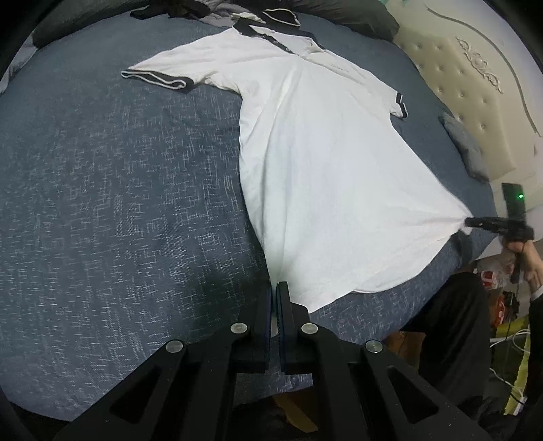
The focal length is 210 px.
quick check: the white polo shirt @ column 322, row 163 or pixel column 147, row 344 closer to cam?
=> pixel column 147, row 344
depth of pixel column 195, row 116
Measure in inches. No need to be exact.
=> approximately 10 inches
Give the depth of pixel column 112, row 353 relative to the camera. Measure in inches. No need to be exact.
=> approximately 6 inches
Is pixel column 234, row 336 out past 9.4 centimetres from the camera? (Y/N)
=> N
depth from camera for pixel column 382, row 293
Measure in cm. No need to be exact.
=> approximately 26 centimetres
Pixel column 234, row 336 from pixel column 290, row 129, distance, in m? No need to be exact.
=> approximately 0.28 metres
